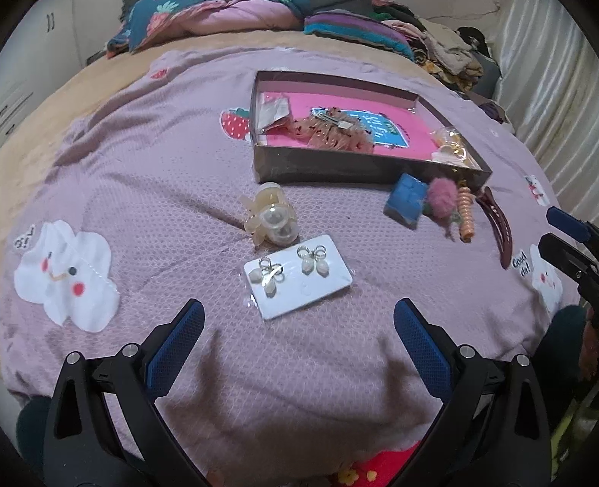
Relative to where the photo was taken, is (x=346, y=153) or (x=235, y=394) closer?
(x=235, y=394)

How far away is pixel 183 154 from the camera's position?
0.697 feet

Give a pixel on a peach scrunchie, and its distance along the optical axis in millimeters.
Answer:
(328, 134), 218 millimeters

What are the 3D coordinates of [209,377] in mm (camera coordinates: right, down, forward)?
(-54, 82, 118)

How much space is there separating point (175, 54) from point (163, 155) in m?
0.502

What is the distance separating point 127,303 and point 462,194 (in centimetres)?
34.2

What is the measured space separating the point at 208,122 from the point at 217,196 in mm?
131

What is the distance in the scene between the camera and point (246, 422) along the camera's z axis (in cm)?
10.9

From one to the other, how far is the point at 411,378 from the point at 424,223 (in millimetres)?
143

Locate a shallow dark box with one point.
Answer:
(359, 172)

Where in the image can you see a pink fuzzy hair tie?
[441, 197]

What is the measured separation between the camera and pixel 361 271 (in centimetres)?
16.9

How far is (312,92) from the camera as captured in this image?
0.330 meters

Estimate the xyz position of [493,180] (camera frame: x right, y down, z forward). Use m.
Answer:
(0.319, -0.101, 0.274)

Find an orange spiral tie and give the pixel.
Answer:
[467,214]

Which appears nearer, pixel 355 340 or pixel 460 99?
pixel 355 340

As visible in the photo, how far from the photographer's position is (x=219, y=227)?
17.1 centimetres

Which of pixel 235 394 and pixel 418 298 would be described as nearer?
pixel 235 394

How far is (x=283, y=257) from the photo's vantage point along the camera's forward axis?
0.521 ft

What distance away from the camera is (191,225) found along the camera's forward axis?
0.550 feet

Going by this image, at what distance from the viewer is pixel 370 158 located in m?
0.193

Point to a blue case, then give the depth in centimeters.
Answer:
(406,199), 18.6 centimeters

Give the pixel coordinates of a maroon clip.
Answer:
(499,228)
